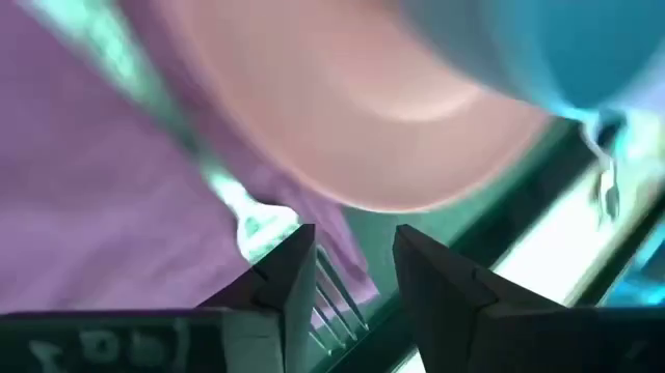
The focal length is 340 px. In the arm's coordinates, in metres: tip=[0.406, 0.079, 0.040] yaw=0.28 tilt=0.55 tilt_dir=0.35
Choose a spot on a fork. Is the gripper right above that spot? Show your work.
Fork: pixel (265, 227)
Going straight down, the gripper lands at: (301, 201)
Gap right in the picture ≈ -0.017 m
Gap up in the picture ≈ -0.008 m
Picture right, in the arm's axes = (cos(yaw), sin(yaw)) = (cos(0.28), sin(0.28)) = (0.961, 0.276)
Picture up, in the arm's axes = (-sin(yaw), cos(yaw)) = (-0.276, 0.961)
Move = gap right × picture right + gap up × picture up = -0.017 × (0.961, 0.276) + (-0.008) × (-0.276, 0.961) = (-0.014, -0.012) m
New position = tip + move = (0.406, 0.079) + (-0.014, -0.012) = (0.392, 0.067) m
Length of the move = √((-0.014)² + (-0.012)²) = 0.018 m
Lined up (within 0.02 m)? 0.018 < 0.02, so yes
